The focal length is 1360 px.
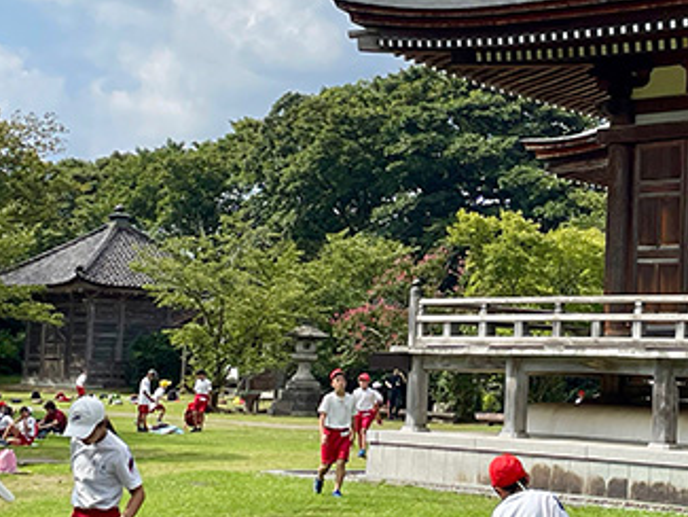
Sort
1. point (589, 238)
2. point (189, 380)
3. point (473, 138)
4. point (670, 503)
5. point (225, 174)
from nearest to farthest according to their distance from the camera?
point (670, 503) < point (589, 238) < point (189, 380) < point (473, 138) < point (225, 174)

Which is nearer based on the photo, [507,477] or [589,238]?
[507,477]

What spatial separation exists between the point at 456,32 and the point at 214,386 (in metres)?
28.3

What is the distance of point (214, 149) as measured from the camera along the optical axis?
76.4m

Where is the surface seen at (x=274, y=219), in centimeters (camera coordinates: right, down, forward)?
(-325, -188, 6456)

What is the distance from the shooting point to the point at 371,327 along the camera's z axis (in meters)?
40.9

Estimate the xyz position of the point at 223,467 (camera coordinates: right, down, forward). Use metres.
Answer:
(-1.92, 3.34, 22.47)

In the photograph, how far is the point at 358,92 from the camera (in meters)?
66.5

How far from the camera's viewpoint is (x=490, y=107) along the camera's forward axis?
63.6 meters

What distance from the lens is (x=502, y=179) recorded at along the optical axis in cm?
6010

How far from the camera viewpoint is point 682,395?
19068 mm

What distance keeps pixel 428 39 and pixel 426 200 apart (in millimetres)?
42572

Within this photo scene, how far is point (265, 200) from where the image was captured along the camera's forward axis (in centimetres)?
6679

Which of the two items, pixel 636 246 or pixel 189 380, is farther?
pixel 189 380

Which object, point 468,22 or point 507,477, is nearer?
point 507,477

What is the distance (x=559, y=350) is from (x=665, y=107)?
163 inches

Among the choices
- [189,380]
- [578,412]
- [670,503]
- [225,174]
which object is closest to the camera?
[670,503]

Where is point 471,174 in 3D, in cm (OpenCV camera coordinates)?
(585, -384, 6215)

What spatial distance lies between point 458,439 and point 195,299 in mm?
25328

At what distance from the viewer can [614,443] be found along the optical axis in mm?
17897

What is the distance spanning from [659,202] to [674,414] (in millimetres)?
3660

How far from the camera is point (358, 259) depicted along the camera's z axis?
1744 inches

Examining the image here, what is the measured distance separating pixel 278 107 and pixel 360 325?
32470 mm
